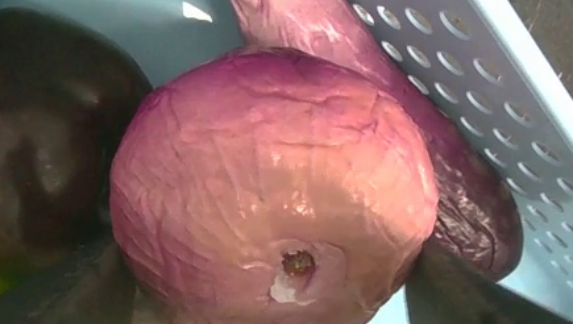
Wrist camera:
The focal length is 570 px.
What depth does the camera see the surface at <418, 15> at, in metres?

0.139 metres

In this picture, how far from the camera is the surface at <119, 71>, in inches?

5.3 inches

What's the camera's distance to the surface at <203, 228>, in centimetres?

10.7 centimetres

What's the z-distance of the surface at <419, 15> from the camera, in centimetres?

13.9 centimetres

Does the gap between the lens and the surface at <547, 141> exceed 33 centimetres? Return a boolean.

False

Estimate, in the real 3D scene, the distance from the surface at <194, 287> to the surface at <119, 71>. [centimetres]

5.5 centimetres

